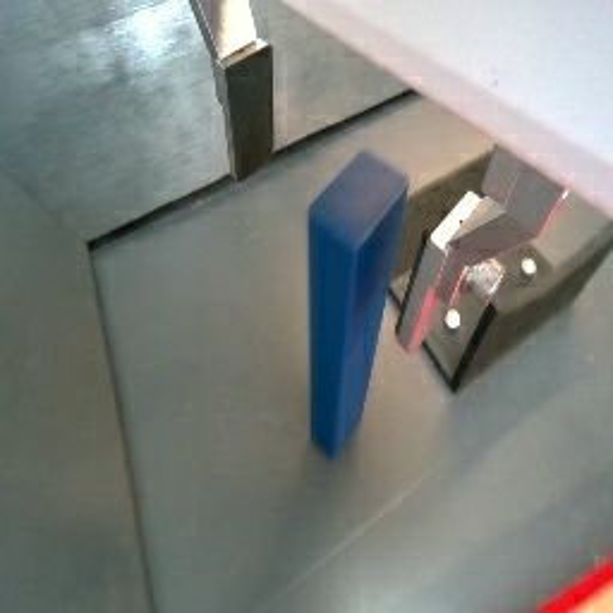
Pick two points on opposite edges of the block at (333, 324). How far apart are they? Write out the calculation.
Actual size ~ 13.6 cm
Opposite edges: (311, 430), (369, 153)
Size in pixels = sqrt((369 - 311)**2 + (430 - 153)**2) = 283 px
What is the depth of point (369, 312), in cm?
15.5
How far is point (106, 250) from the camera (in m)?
0.323
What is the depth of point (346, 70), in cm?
37.4
